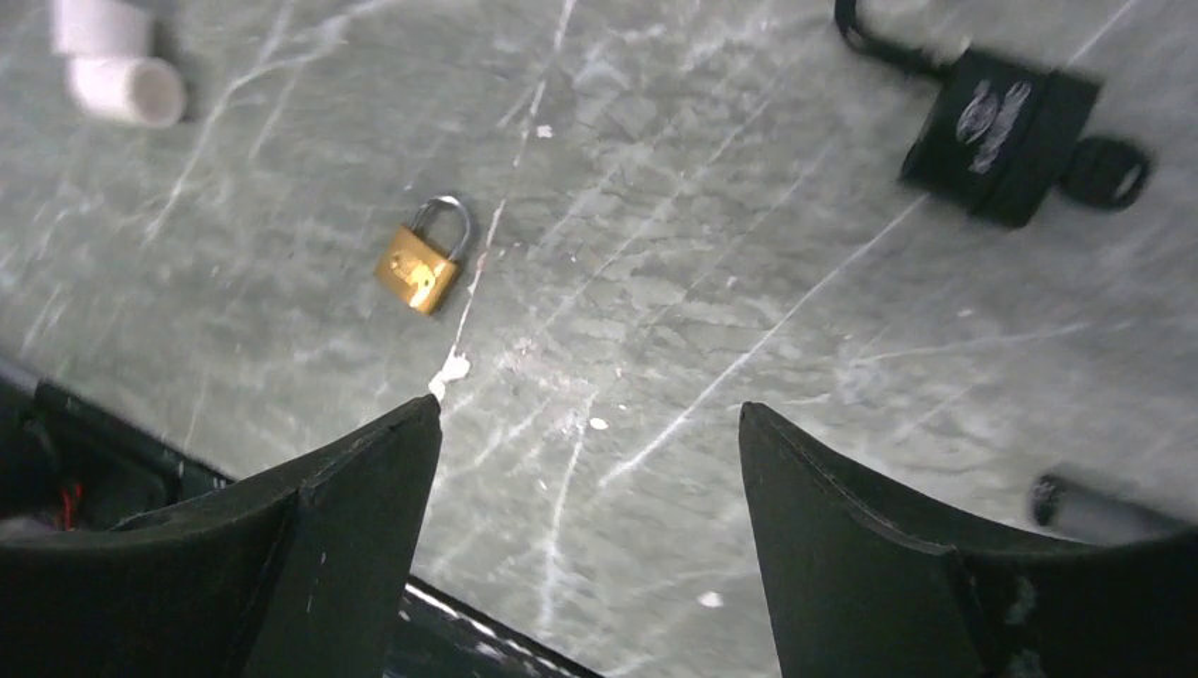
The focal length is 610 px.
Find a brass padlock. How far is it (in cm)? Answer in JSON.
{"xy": [417, 271], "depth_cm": 30.0}
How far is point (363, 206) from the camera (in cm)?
31.4
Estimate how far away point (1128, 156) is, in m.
0.218
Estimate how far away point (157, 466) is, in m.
0.375
